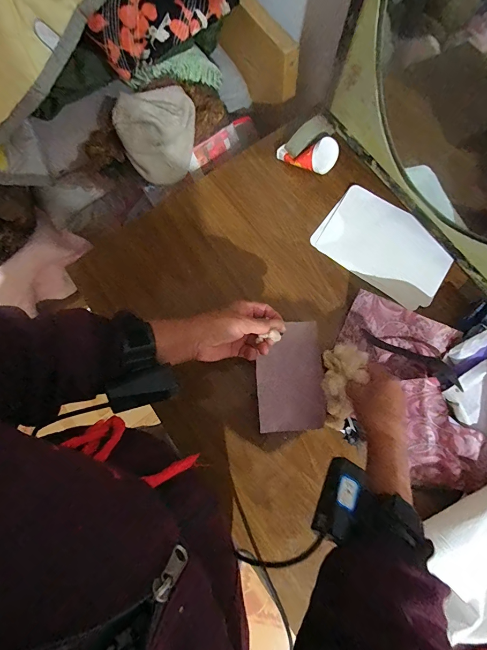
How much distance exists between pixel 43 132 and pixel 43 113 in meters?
0.027

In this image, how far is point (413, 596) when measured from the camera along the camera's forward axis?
0.790ft

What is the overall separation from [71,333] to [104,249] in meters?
0.255

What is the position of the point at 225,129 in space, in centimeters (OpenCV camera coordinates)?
(-3.0, -34.0, 58.4)

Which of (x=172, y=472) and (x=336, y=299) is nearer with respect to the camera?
(x=172, y=472)

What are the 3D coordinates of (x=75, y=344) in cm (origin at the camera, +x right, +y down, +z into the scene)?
(-16.0, 1.8, 32.6)

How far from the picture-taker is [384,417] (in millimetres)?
359

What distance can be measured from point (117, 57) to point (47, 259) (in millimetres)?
394

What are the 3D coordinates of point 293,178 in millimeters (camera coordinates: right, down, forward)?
(84, -243, 552)

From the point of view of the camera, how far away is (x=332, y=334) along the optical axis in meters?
0.492

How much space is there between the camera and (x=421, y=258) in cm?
51.0

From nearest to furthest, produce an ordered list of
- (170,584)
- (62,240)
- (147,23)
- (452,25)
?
(170,584) < (147,23) < (62,240) < (452,25)

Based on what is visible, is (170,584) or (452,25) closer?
(170,584)

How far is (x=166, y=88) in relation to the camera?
1.780ft

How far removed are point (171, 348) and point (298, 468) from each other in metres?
0.248

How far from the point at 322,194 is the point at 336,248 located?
0.318ft

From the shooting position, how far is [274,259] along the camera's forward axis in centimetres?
52.5

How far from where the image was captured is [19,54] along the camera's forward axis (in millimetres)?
430

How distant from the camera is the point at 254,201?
1.790ft

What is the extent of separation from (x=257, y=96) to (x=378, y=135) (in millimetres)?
438

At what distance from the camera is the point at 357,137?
0.490 metres

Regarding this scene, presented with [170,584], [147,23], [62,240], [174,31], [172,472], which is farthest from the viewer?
[62,240]
